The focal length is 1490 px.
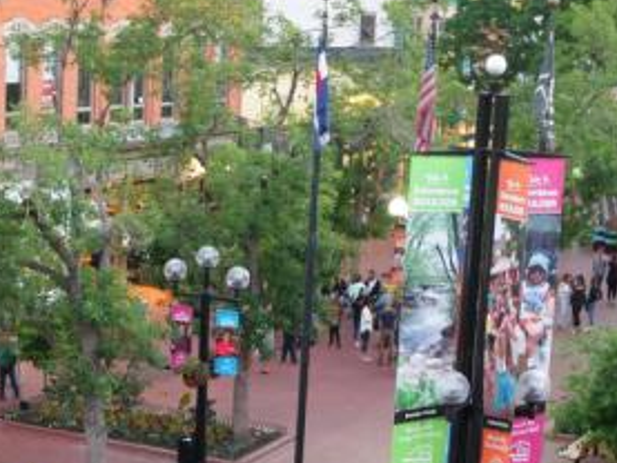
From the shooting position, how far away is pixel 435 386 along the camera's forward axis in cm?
1229

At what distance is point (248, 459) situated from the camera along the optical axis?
2651 centimetres

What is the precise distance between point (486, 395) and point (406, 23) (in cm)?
2890

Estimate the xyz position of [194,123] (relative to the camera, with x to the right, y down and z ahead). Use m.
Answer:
(-2.14, -2.04, 28.48)

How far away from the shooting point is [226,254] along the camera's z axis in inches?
1064

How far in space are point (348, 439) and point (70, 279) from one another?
7285mm

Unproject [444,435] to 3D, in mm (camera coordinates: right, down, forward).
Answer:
(1135, 1705, 12491)

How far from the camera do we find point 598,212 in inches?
2055

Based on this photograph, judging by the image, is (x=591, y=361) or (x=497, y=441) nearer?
(x=497, y=441)

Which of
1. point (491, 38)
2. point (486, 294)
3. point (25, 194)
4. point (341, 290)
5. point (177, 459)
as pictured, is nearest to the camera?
point (486, 294)

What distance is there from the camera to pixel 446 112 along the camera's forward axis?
43.5 meters

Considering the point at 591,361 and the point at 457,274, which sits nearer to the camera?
the point at 457,274

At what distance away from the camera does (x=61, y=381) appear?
23.2 meters

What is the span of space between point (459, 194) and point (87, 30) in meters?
15.1

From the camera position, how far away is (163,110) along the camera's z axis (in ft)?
144

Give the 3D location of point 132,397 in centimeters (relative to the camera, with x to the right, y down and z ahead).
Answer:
(-274, 259, 2378)

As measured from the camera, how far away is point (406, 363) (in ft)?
40.8

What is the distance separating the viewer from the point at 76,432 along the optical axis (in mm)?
27957

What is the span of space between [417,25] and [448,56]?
47.5 ft

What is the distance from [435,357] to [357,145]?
22.2m

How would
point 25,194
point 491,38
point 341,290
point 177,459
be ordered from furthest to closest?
point 491,38 → point 341,290 → point 177,459 → point 25,194

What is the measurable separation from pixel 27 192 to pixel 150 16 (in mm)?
7758
